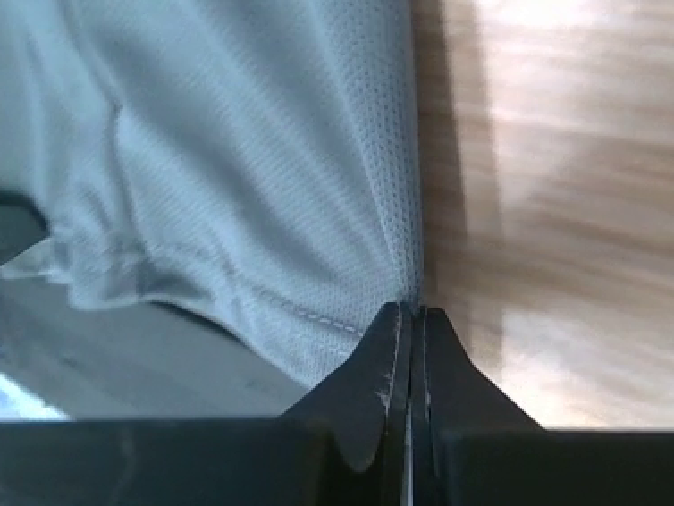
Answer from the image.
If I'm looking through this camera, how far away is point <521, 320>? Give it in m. 0.141m
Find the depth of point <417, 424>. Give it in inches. 3.4in
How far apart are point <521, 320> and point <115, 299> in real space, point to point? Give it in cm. 15.1cm
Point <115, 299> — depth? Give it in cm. 24.4cm
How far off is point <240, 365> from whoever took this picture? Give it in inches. 8.9in
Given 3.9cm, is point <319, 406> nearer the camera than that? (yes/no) No
